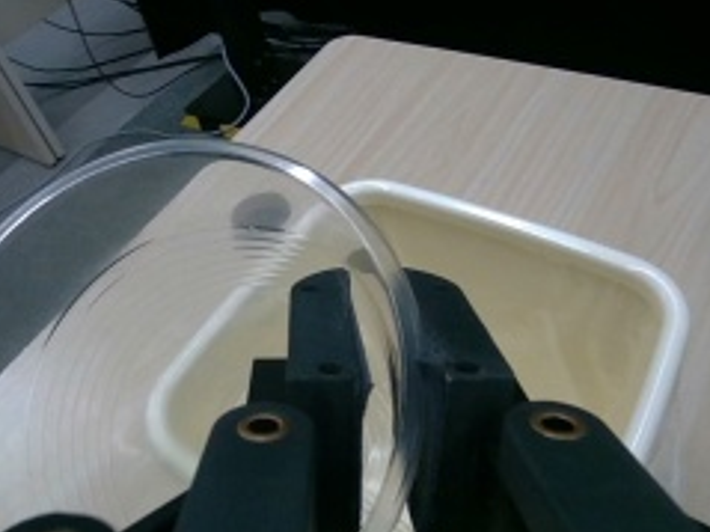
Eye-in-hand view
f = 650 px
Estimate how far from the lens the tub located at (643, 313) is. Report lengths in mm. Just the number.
249

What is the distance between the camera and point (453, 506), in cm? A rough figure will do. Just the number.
8

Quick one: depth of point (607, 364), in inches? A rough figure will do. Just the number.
11

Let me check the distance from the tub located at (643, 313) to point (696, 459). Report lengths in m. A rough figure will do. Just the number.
0.14

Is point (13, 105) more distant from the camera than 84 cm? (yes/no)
yes

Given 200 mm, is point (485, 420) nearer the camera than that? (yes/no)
yes

